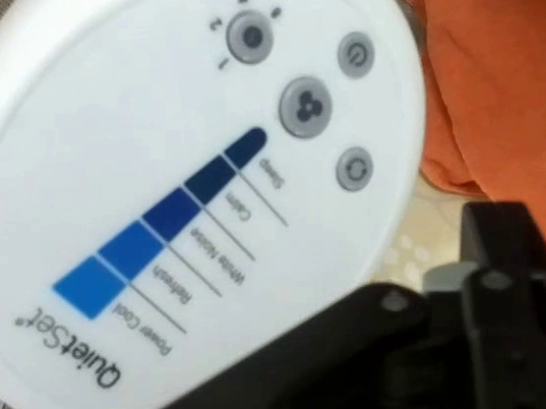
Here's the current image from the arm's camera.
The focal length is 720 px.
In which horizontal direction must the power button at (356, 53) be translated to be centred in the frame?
Left
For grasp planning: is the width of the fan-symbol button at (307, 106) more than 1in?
No
